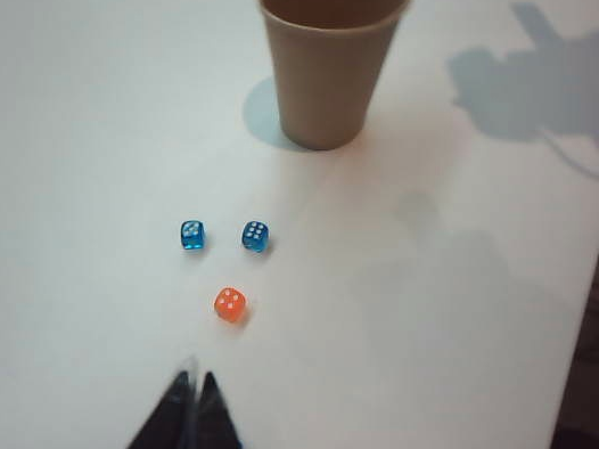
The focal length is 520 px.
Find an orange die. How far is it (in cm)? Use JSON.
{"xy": [231, 305], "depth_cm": 24.7}
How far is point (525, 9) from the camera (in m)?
0.390
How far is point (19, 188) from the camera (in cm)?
31.6
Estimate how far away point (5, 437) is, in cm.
23.1
